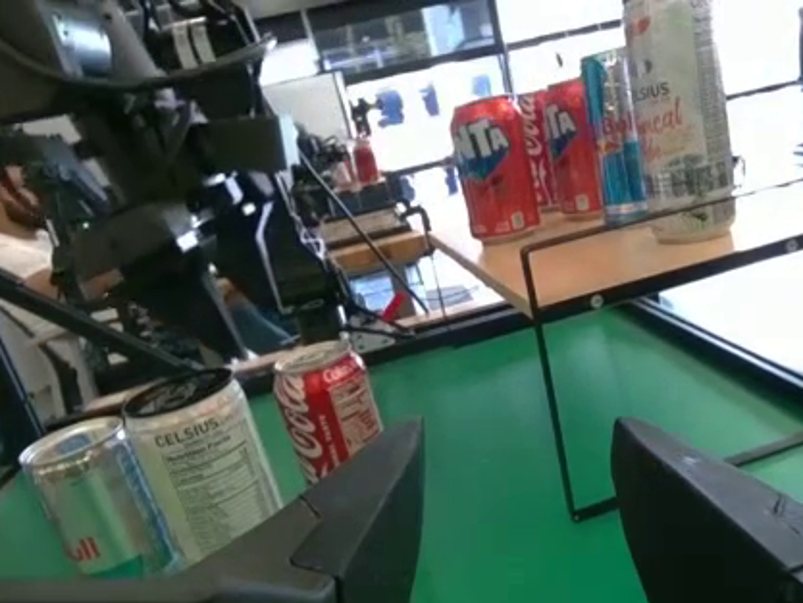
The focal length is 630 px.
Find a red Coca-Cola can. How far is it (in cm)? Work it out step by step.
Location: (488, 128)
Edge pixels: (460, 175), (529, 164)
Size in pixels = √((529 - 460)² + (175 - 164)²) = 70 px
True size ≈ 6.1 cm
Distance from the camera = focal length × true size / size in pixels = 630 × 6.1 / 70 = 54.9 cm
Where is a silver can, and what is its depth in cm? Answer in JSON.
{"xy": [205, 465], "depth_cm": 33.8}
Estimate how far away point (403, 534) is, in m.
0.086
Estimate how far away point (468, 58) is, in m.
3.484
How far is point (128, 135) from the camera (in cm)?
34.7
